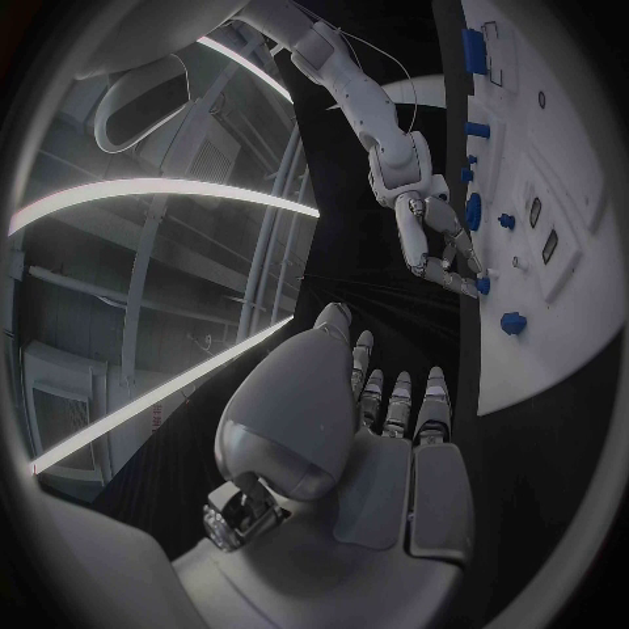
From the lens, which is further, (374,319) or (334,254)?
(334,254)

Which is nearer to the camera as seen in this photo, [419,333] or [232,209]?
[419,333]

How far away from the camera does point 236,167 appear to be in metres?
2.093

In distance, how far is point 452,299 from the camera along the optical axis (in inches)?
35.80

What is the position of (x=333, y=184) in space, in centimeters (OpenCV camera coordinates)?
(15.5, -98.2, 145.6)

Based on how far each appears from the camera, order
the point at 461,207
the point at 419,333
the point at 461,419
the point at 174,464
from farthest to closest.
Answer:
the point at 419,333 → the point at 174,464 → the point at 461,207 → the point at 461,419

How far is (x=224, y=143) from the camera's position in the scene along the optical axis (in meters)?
1.871

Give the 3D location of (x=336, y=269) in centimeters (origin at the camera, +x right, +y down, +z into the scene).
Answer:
(16.0, -31.6, 143.7)

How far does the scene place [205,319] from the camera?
2.037 meters

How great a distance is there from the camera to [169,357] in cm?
184.9

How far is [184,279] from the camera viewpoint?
181.1 centimetres

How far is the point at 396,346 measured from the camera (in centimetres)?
92.5

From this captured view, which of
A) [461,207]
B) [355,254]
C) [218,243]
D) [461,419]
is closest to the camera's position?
[461,419]

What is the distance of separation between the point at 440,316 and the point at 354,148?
1.157 meters

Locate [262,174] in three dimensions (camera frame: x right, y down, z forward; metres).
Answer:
(-0.880, -1.857, 2.462)

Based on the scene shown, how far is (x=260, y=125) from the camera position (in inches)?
83.71

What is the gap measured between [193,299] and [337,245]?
183.0cm

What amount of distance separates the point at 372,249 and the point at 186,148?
248.4 cm

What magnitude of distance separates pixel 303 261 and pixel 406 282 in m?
2.235

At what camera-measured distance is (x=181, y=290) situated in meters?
1.799

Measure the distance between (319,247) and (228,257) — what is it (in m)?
1.353

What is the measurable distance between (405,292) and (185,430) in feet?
4.627

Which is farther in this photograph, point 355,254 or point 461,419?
point 355,254
